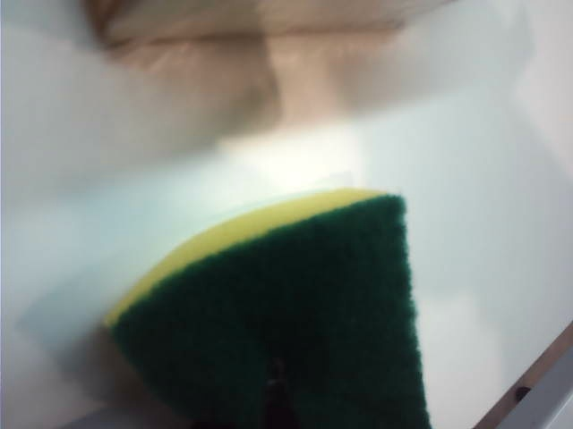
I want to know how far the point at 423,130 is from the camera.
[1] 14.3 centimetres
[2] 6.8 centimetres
1
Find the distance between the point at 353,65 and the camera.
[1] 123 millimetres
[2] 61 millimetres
1
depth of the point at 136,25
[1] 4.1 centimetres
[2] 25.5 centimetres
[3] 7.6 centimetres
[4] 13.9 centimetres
3
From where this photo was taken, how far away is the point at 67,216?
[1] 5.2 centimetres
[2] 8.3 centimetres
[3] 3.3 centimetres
2
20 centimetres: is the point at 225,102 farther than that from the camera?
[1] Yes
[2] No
2
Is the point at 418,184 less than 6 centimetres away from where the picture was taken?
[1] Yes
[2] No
2
